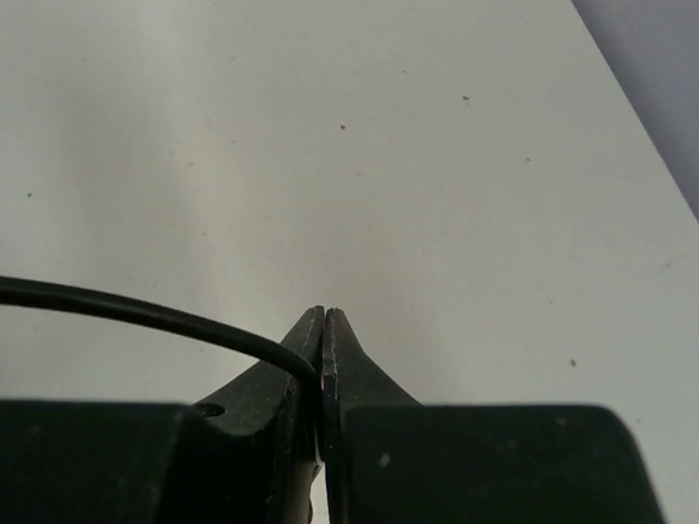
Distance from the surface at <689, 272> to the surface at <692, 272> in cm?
0.3
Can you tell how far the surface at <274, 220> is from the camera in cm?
42.6
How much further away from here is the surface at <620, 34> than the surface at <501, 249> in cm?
11.8
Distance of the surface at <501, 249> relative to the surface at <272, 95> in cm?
26.0
